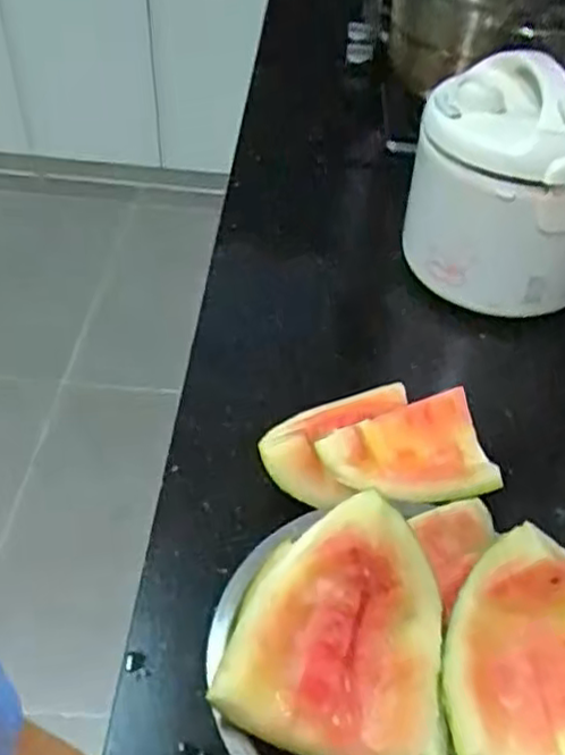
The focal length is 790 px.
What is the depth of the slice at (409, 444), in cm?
69.9
